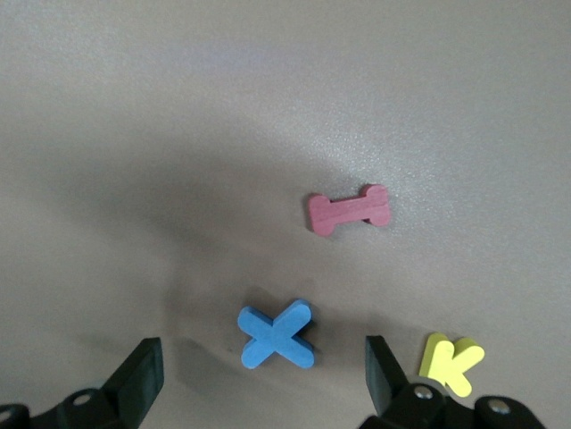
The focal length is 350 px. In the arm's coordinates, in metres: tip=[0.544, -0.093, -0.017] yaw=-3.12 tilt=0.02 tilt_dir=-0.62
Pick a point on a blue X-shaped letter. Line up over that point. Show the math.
Blue X-shaped letter: at (274, 335)
Where the gripper would land: (264, 341)
Error right in the picture ~ 0.005 m
Error up in the picture ~ 0.011 m
Picture right, in the arm's axes = (cos(yaw), sin(yaw)) = (cos(-3.12), sin(-3.12)) = (-1.000, -0.022)
Picture up, in the arm's axes = (-sin(yaw), cos(yaw)) = (0.022, -1.000)
Move = error right * picture right + error up * picture up = 0.005 * (-1.000, -0.022) + 0.011 * (0.022, -1.000) = (-0.005, -0.011) m
Target = tip + move = (0.544, -0.093) + (-0.005, -0.011) = (0.539, -0.104) m
Distance to move = sqrt((-0.005)**2 + (-0.011)**2) = 0.012 m
Already lined up (within 0.02 m)? 0.012 < 0.02, so yes
